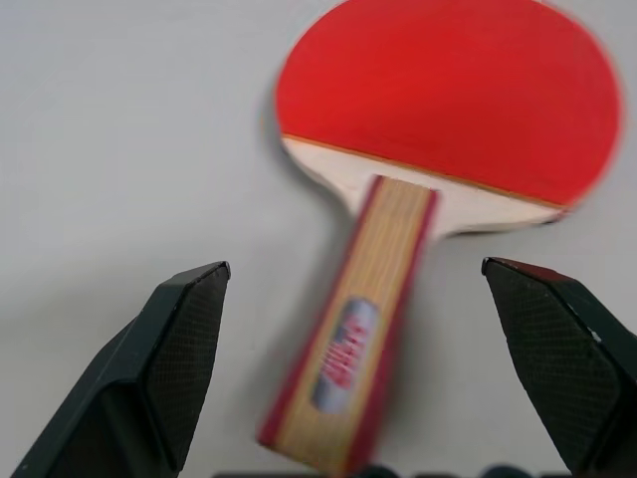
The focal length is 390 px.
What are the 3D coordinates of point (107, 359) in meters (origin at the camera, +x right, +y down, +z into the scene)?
(-0.033, 0.020, 0.062)

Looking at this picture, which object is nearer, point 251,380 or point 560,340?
point 560,340

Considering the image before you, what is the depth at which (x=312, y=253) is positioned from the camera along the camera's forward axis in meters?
0.161

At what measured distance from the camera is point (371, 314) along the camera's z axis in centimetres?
12.2

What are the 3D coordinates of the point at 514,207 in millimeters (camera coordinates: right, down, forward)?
(77, -11, 149)

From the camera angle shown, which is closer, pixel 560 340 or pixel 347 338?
pixel 560 340

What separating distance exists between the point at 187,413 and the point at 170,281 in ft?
0.087

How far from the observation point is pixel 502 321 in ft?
0.315

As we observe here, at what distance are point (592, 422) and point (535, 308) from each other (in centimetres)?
2.3

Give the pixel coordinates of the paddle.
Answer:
(437, 148)

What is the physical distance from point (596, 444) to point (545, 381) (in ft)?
0.046

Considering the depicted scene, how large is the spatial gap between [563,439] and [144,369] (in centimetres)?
7.6

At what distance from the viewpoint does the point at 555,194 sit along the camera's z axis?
14.9 cm

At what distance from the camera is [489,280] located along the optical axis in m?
0.102

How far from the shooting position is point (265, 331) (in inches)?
5.68

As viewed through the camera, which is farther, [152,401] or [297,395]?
[297,395]

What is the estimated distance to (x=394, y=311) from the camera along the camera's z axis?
0.402 ft

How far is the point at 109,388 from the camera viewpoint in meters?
0.057
